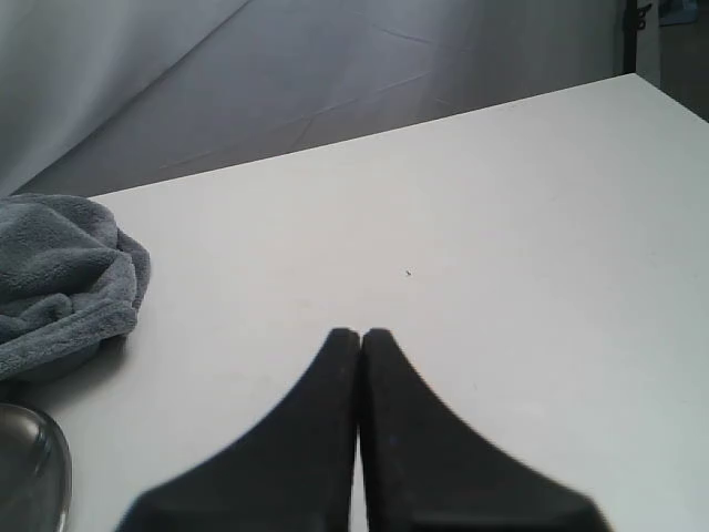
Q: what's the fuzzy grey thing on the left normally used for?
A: it looks like a towel, which is normally used for drying or wiping things.
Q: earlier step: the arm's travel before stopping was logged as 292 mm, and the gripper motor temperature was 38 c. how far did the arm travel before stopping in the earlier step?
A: the arm travelled 292 mm before stopping.
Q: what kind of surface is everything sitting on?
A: a plain white tabletop
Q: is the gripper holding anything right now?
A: no, nothing
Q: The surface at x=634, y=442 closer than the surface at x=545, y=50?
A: Yes.
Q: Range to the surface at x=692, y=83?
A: The surface at x=692, y=83 sits about 2320 millimetres away.
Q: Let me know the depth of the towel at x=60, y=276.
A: Approximately 459 millimetres.
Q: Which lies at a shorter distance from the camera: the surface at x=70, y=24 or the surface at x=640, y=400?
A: The surface at x=640, y=400, by the look of it.
